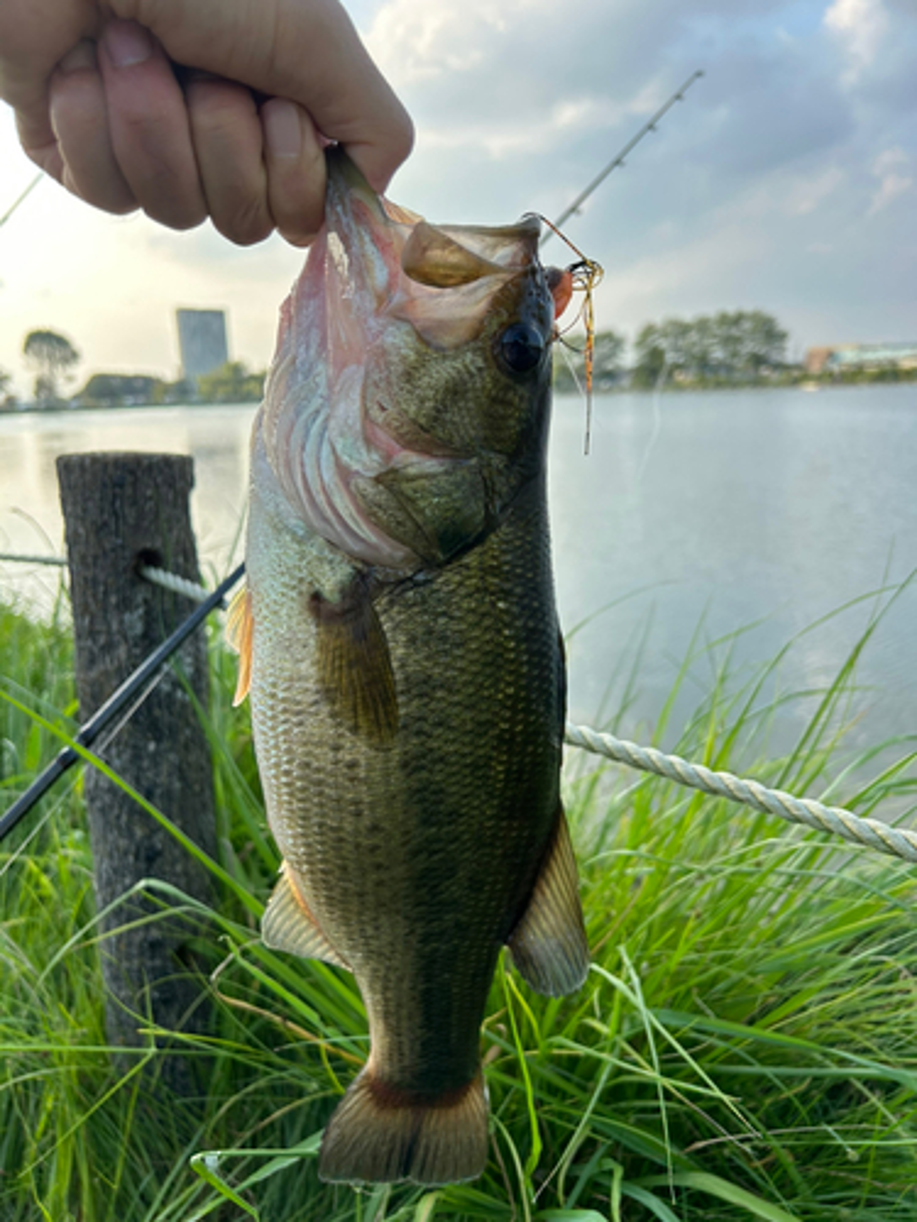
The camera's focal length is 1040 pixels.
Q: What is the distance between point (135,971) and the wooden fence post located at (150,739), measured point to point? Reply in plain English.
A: I get 21.9 cm.
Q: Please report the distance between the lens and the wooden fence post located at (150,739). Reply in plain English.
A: Looks like 98.4 cm.
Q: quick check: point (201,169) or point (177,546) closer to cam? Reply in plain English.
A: Point (201,169) is nearer.
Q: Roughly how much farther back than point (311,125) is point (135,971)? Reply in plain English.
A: About 43.8 cm.
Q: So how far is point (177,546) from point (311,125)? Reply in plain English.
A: It comes to 51.7 cm.
